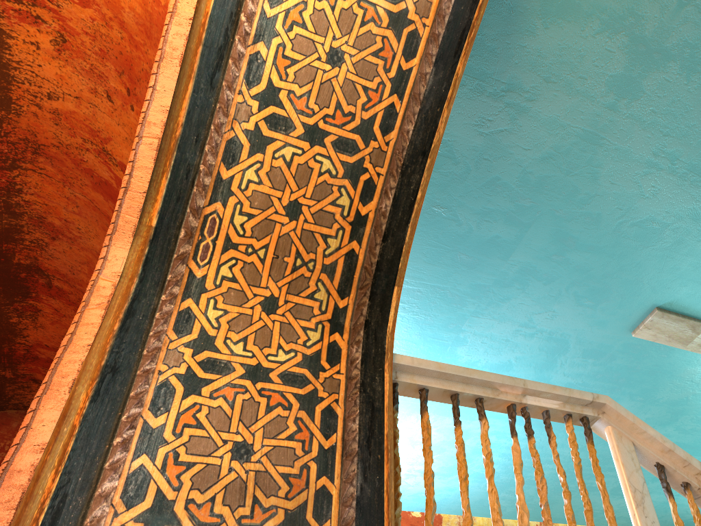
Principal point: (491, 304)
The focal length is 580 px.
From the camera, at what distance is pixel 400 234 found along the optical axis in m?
2.84

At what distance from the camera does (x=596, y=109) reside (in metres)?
3.47

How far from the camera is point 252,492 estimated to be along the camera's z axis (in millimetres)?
2002

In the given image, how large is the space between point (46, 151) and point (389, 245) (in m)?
2.93

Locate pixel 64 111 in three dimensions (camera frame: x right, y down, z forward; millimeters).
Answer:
(-2807, -1257, 3803)

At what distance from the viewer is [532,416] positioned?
3.12 metres

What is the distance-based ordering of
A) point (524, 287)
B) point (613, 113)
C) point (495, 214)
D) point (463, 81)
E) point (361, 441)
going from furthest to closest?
1. point (524, 287)
2. point (495, 214)
3. point (613, 113)
4. point (463, 81)
5. point (361, 441)

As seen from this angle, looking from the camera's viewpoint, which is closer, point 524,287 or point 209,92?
point 209,92

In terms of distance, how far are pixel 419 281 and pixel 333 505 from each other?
7.72 feet

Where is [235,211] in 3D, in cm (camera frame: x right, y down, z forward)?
(-112, -41, 253)

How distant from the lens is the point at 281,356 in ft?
7.98

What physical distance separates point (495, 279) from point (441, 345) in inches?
32.9

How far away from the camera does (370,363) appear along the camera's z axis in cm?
263

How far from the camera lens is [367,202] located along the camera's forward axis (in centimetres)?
277

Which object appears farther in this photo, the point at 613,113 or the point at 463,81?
the point at 613,113

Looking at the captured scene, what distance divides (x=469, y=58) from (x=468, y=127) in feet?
1.33

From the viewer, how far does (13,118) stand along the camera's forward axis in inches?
150

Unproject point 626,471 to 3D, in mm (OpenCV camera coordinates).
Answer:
(722, 868, 3037)

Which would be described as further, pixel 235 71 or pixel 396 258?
pixel 396 258

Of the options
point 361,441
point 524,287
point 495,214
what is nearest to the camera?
point 361,441

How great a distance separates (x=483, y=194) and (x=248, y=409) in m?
2.12

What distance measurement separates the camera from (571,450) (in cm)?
301

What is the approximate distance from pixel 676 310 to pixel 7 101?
502 cm
